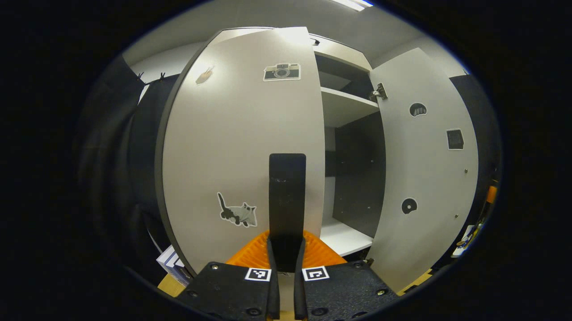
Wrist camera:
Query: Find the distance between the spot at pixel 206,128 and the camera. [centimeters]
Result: 17.0 cm, roughly.
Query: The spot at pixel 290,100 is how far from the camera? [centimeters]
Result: That's 18.4 cm.
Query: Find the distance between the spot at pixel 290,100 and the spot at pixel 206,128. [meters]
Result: They're about 0.125 m apart.
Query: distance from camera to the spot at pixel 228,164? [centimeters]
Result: That's 17.2 cm.
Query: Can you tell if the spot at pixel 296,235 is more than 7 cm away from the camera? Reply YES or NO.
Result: YES
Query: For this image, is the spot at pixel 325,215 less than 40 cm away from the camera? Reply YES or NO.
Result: NO
